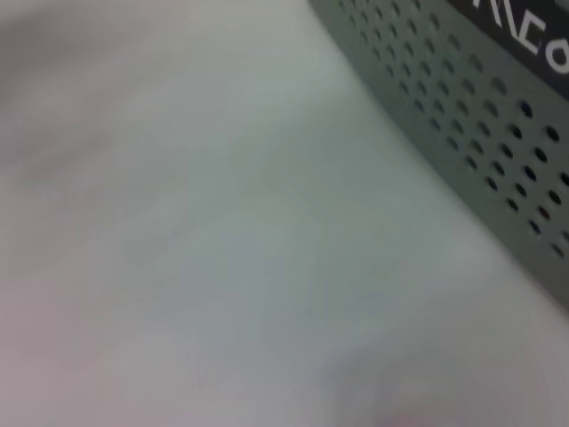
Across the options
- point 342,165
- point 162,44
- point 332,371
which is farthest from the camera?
point 162,44

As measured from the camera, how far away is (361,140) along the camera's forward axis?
0.253 m

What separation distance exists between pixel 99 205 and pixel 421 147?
15.1 cm

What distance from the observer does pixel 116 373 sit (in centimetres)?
22.2

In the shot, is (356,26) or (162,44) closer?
(356,26)

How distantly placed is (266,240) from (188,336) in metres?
0.052

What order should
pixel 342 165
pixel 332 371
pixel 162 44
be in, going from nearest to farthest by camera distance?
pixel 332 371 < pixel 342 165 < pixel 162 44

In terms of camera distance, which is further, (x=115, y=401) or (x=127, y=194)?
(x=127, y=194)

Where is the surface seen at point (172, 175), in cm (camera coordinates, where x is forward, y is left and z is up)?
(25.8, 5.6, 1.9)

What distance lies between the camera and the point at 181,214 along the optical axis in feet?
0.816

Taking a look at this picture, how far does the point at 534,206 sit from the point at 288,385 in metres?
0.111

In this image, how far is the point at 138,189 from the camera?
25.7 cm

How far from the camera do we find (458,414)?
0.197 m

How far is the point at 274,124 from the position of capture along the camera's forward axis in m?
0.263

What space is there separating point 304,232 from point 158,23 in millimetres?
154

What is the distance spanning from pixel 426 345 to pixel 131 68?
20.6 cm

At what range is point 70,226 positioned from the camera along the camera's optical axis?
0.254m

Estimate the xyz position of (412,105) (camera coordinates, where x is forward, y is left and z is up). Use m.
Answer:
(0.202, -0.046, 0.041)

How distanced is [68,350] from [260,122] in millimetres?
135

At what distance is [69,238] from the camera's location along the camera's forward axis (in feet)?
0.824

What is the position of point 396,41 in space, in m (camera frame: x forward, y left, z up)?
(0.188, -0.037, 0.060)

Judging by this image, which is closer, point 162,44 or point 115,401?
point 115,401

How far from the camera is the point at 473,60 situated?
15.4 cm
